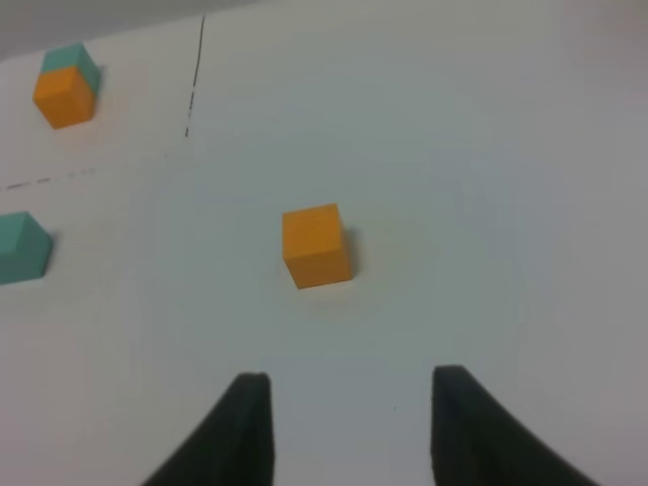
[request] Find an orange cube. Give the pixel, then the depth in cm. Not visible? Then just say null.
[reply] (x=316, y=246), 40.9 centimeters
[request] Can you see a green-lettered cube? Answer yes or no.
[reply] No.
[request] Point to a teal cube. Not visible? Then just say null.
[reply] (x=20, y=246)
